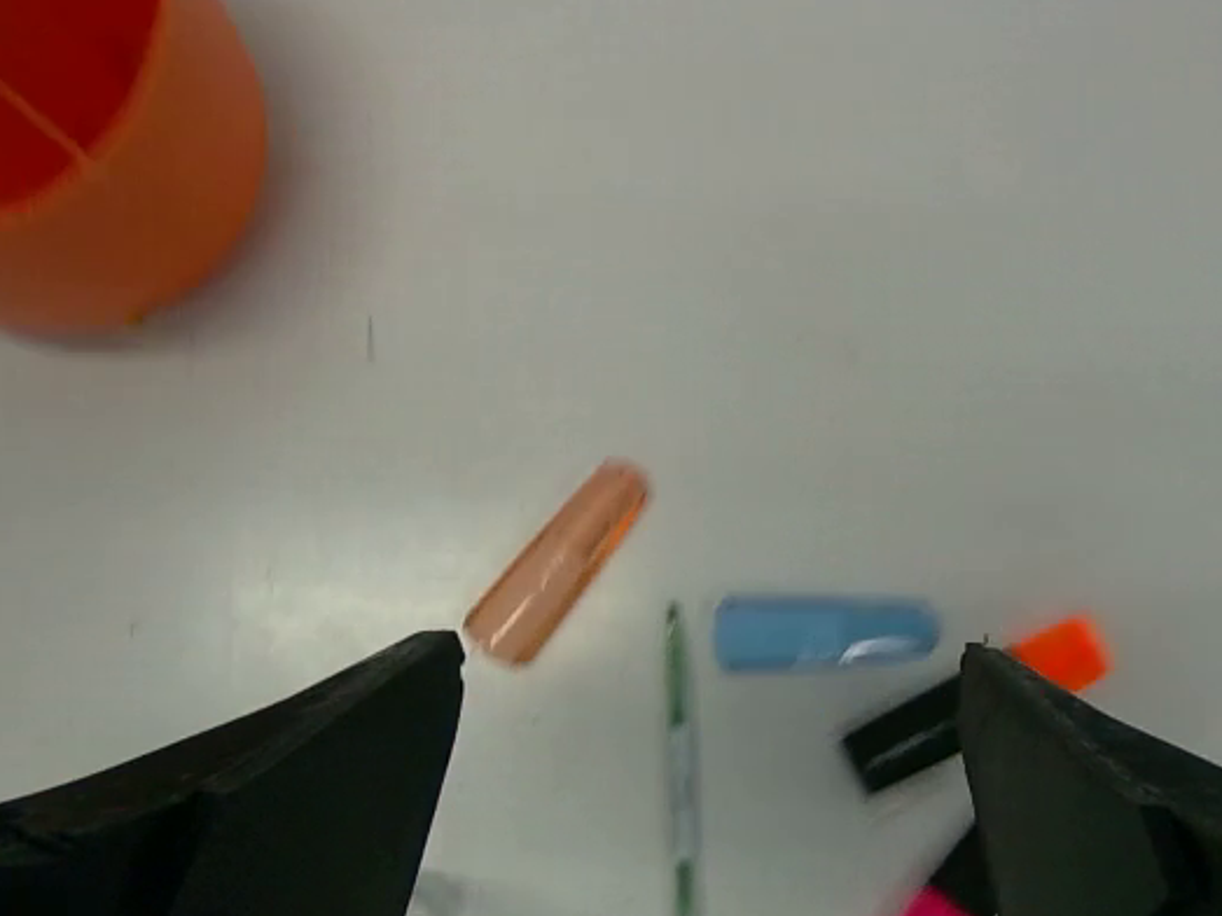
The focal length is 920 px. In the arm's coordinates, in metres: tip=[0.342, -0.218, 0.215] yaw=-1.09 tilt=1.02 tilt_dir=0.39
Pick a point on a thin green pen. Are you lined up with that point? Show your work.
Thin green pen: at (676, 655)
Where the gripper would land if lowered straight down: (648, 671)
Gap right in the image ≈ 0.011 m
Gap up in the image ≈ 0.006 m
Image right, in the arm's axes = (cos(yaw), sin(yaw)) = (cos(-1.09), sin(-1.09)) = (0.462, -0.887)
Image up, in the arm's axes = (-sin(yaw), cos(yaw)) = (0.887, 0.462)
Move = gap right × image right + gap up × image up = 0.011 × (0.462, -0.887) + 0.006 × (0.887, 0.462) = (0.010, -0.007) m
New position = tip + move = (0.342, -0.218) + (0.010, -0.007) = (0.352, -0.225) m
Length of the move = √(0.010² + (-0.007)²) = 0.012 m
Lined up (within 0.02 m)? 0.012 < 0.02, so yes
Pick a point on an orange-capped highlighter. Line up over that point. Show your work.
Orange-capped highlighter: at (540, 585)
Where the gripper would land if lowered straight down: (648, 671)
Gap right in the image ≈ -0.040 m
Gap up in the image ≈ 0.030 m
Image right, in the arm's axes = (cos(yaw), sin(yaw)) = (cos(-1.09), sin(-1.09)) = (0.462, -0.887)
Image up, in the arm's axes = (-sin(yaw), cos(yaw)) = (0.887, 0.462)
Move = gap right × image right + gap up × image up = -0.040 × (0.462, -0.887) + 0.030 × (0.887, 0.462) = (0.008, 0.049) m
New position = tip + move = (0.342, -0.218) + (0.008, 0.049) = (0.350, -0.169) m
Length of the move = √(0.008² + 0.049²) = 0.050 m
Lined up before moving (within 0.02 m)? 0.050 ≥ 0.02, so no
